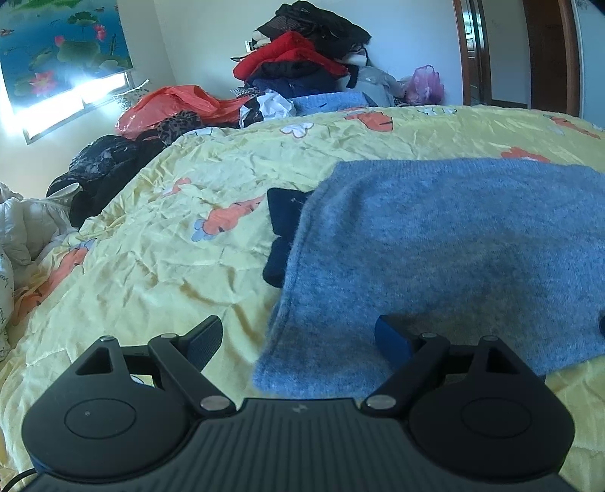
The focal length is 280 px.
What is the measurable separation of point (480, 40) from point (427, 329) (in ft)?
14.568

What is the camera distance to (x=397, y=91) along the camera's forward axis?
168.5 centimetres

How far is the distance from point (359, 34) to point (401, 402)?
7.834ft

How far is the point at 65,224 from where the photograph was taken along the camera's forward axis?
45.8 centimetres

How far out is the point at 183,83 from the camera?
91.60 inches

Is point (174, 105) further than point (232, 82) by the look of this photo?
No

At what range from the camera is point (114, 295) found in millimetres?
234

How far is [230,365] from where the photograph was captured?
6.39 inches

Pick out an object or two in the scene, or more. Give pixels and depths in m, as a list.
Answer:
- orange plastic bag [170, 102]: 0.802 m

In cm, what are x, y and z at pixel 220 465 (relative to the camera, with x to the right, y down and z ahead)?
(-1.5, 4.1, 4.1)

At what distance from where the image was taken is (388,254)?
0.630ft

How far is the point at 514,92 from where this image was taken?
2.579 m

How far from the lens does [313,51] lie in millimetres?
1411

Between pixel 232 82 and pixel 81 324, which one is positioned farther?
pixel 232 82

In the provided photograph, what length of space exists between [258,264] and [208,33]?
9.089 feet

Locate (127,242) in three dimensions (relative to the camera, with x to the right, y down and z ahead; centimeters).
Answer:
(-21.6, -1.2, 31.0)

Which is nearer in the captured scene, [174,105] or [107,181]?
[107,181]

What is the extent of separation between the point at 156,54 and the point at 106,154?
7.375ft
